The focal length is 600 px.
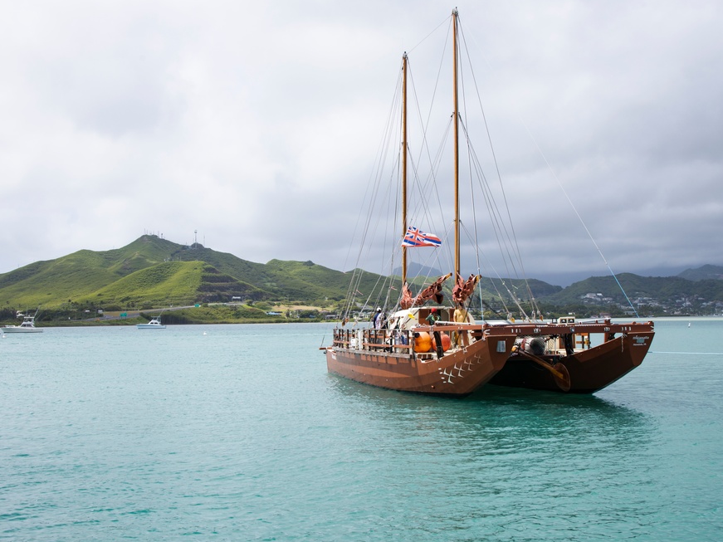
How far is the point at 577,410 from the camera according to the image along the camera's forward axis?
84.3 feet

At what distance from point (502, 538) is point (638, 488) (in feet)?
16.0

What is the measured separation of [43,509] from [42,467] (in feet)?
15.5

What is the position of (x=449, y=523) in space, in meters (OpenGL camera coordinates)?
(1.79, -5.15, -12.19)

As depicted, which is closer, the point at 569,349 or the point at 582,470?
the point at 582,470

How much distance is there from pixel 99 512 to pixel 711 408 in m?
24.9

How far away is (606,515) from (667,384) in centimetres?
2718

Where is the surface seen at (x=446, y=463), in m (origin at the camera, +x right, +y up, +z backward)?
(2.39, -5.46, -16.90)

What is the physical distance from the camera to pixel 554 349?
1194 inches

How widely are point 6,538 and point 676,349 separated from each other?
7486cm

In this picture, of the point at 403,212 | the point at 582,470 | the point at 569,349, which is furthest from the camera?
the point at 403,212

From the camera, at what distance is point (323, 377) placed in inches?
1740

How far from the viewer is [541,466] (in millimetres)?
16423

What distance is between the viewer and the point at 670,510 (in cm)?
1270

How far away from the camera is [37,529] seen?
12.6 metres

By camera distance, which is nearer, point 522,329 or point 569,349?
point 522,329

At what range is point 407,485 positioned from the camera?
48.6 feet

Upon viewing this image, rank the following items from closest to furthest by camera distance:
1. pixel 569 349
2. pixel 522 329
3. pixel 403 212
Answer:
pixel 522 329 < pixel 569 349 < pixel 403 212

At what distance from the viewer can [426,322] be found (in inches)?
1198

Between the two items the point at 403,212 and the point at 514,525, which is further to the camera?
the point at 403,212

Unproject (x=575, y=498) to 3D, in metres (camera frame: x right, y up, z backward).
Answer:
(4.83, -5.14, -13.52)

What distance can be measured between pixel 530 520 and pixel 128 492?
9.81 meters

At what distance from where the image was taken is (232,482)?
1577 cm
